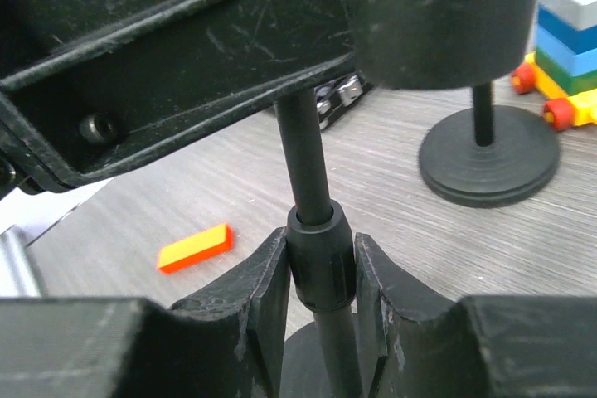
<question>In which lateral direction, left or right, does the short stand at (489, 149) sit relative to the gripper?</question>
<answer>right</answer>
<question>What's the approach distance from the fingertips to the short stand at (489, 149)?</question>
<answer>13.7 centimeters</answer>
